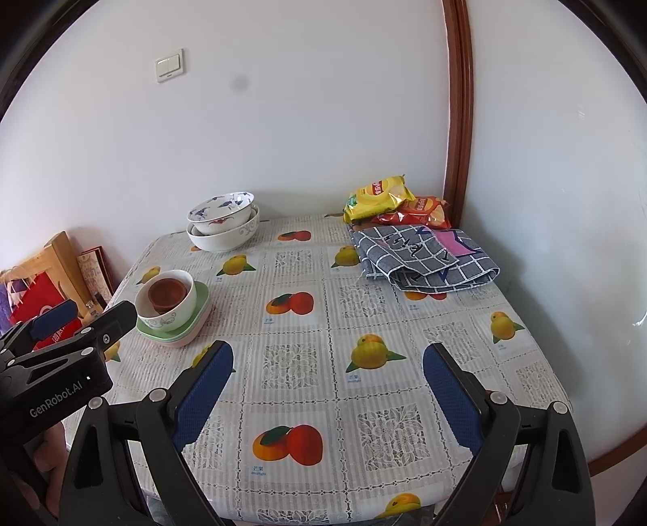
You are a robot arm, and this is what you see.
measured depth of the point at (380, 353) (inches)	13.5
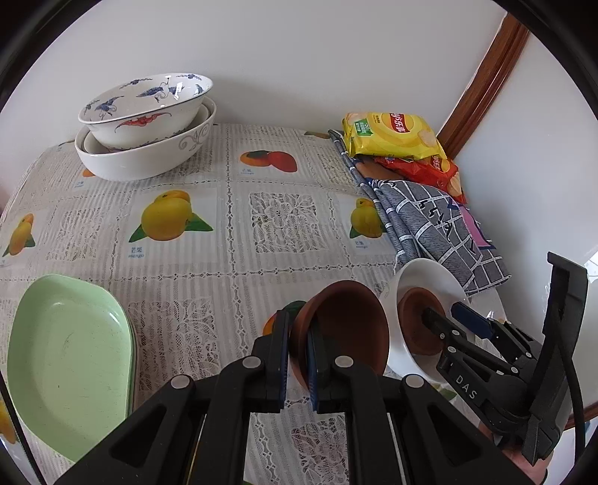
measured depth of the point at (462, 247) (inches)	12.0
